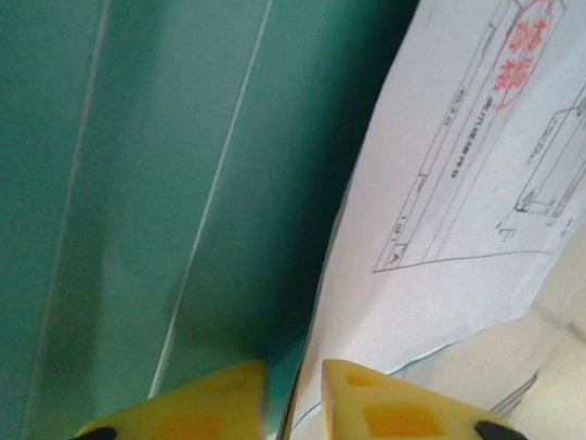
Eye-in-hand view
farther of the point at x=79, y=351 and the point at x=555, y=35 ... The point at x=555, y=35.
lens-to-point at x=93, y=389 distance ... 0.07 metres.
less depth (the point at x=163, y=236 vs the point at x=287, y=318) ... The point at x=163, y=236.
the point at x=126, y=403 depth estimate ... 0.08 metres.
the point at x=378, y=110 distance from the point at x=163, y=236 ... 0.04 metres.
the point at x=378, y=110 range from camera ... 0.07 metres.
3D distance between the point at x=79, y=351 and the point at x=555, y=35 ... 0.13 metres.
